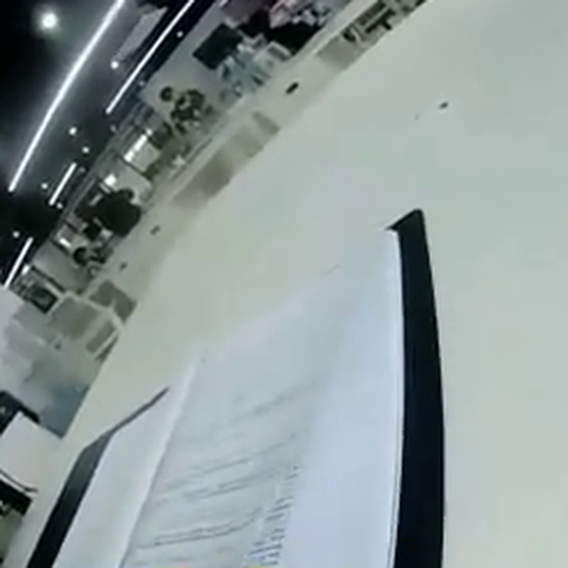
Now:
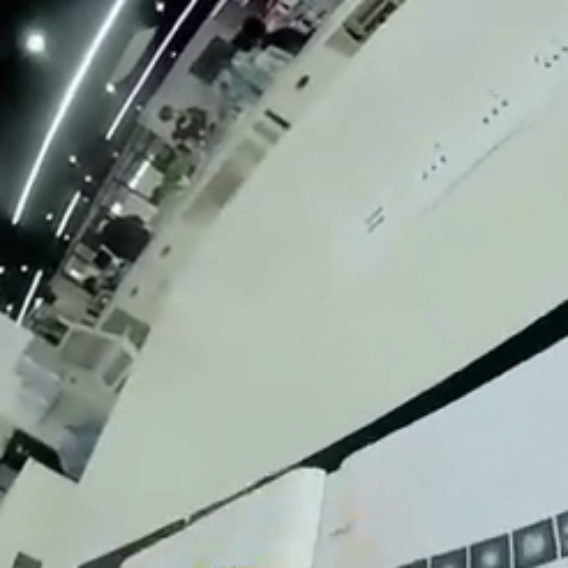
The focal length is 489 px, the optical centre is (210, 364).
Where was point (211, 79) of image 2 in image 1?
[213, 64]
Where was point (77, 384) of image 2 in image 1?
[62, 350]
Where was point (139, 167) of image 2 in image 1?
[136, 141]
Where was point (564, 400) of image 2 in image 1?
[272, 328]
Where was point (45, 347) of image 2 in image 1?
[33, 313]
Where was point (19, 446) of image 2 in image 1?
[2, 408]
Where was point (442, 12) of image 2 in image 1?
[357, 103]
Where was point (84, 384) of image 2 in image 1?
[68, 351]
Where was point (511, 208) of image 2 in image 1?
[300, 264]
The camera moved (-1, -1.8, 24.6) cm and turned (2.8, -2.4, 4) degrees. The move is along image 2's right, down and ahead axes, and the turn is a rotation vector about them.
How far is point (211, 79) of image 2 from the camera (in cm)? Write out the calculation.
Match in image 1: (213, 64)
Lens distortion: too large to triangulate
Depth ≈ 447.2 cm
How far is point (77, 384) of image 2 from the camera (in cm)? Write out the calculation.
Match in image 1: (62, 350)
Lens distortion: small
Corrected for the turn = (62, 350) rotated by (-2.8, 2.4, -4) degrees = (84, 383)
Parallax in x = 84 - 77 = 7 px, too small to triangulate
Depth ≈ 349.6 cm
